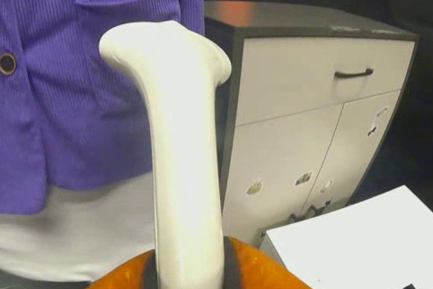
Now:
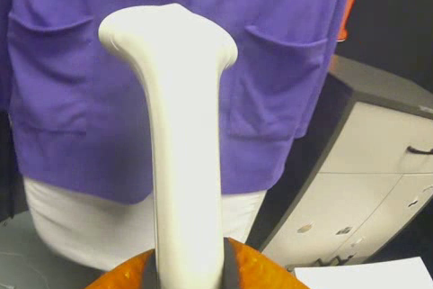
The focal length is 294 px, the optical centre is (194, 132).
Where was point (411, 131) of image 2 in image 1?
[332, 55]
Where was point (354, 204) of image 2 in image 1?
[300, 150]
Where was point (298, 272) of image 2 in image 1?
[272, 234]
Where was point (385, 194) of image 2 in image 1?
[333, 129]
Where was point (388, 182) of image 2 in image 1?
[329, 115]
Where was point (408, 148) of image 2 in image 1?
[336, 74]
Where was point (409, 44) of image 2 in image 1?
out of view
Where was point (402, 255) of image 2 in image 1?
[385, 186]
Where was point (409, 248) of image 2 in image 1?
[389, 174]
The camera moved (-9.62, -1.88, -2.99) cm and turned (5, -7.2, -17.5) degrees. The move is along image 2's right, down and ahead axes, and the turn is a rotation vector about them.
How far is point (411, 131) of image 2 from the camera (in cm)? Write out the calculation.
Same point in image 1: (332, 55)
Lens distortion: too large to triangulate
Depth ≈ 44.7 cm
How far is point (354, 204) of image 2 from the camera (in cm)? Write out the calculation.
Same point in image 1: (300, 150)
Lens distortion: too large to triangulate
Depth ≈ 55.1 cm
